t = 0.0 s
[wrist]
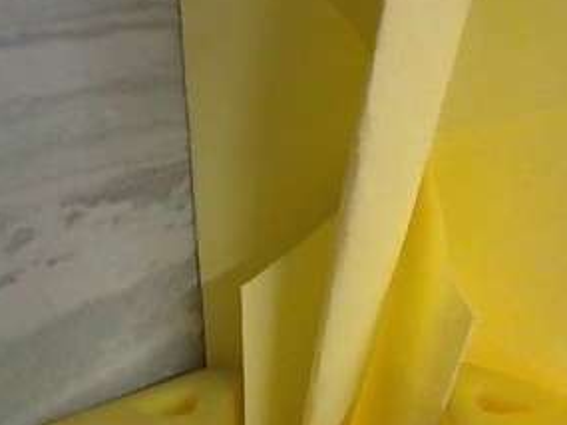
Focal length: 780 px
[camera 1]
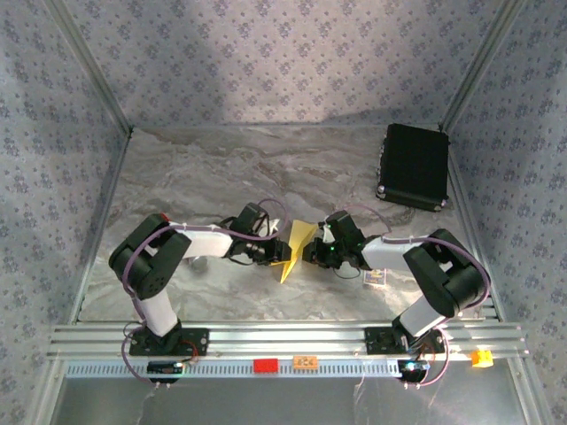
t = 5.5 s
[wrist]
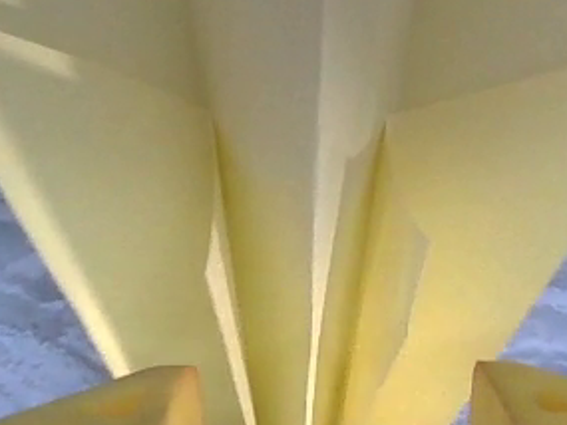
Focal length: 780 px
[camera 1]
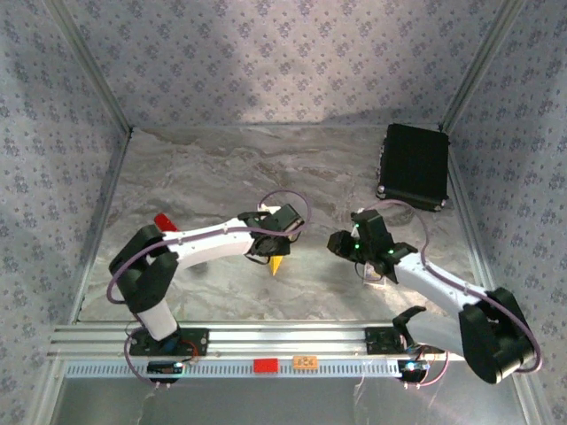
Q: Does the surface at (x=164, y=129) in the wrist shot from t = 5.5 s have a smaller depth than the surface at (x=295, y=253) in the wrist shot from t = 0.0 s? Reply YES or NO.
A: NO
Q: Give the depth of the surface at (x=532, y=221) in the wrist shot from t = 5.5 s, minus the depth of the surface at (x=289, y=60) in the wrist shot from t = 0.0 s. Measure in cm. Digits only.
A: 3.8
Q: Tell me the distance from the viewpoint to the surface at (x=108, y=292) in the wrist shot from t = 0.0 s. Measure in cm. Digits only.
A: 8.1
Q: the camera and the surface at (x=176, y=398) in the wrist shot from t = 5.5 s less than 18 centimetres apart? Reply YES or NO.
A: YES
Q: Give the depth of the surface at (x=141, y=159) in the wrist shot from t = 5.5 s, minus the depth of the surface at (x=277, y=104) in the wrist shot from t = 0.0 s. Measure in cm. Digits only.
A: 3.9
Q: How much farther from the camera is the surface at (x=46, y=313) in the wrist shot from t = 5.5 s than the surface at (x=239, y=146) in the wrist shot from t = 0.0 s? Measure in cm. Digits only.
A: 6.6
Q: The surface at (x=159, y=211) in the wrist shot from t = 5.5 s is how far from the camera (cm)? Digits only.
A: 11.3
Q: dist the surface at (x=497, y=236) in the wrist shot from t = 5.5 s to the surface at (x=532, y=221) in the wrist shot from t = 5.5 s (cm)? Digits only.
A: 0.5
